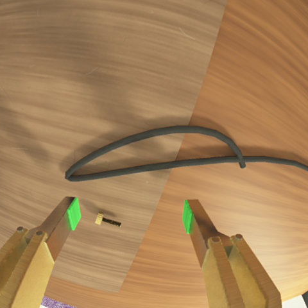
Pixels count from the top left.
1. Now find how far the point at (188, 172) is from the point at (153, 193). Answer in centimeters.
The straight-line distance between the point at (153, 193) and the point at (188, 172) is 3.6 cm.
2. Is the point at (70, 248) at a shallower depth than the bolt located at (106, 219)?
Nope.
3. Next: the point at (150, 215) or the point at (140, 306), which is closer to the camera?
When the point at (150, 215) and the point at (140, 306) are compared by distance to the camera, the closer is the point at (150, 215).
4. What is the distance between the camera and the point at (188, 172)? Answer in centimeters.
The depth of the point at (188, 172) is 14.6 cm.
